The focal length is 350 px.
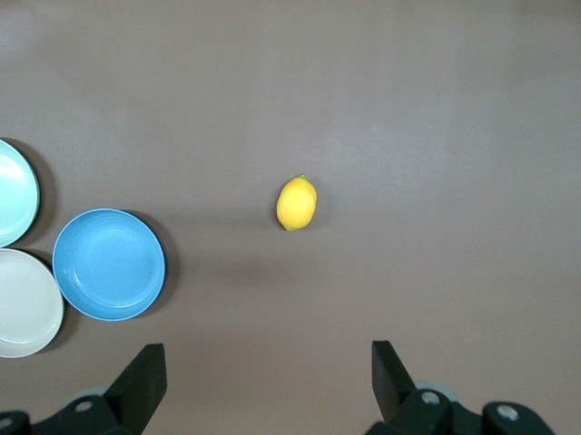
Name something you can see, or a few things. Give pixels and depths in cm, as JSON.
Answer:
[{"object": "lemon", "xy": [298, 203], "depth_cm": 54.0}]

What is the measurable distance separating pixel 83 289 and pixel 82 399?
2.004ft

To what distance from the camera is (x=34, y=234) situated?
2.069 ft

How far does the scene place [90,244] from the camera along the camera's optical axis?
24.38 inches

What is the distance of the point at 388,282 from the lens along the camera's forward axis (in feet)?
2.01

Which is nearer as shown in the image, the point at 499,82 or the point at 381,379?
the point at 381,379

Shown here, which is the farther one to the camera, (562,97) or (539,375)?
(539,375)

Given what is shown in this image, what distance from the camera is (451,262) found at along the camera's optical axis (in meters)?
0.60

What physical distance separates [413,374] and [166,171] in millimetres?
568

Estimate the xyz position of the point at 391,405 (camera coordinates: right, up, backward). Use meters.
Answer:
(0.034, -0.064, -0.119)

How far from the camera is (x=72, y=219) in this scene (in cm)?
60.0

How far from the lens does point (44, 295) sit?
632 mm

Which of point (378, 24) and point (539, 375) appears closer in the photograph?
point (378, 24)

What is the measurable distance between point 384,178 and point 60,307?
62.1 centimetres

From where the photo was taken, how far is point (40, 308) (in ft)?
2.09

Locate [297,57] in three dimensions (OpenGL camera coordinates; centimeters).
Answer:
(0.7, 26.7, -57.7)

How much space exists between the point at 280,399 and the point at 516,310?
17.70 inches

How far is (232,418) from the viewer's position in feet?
2.14
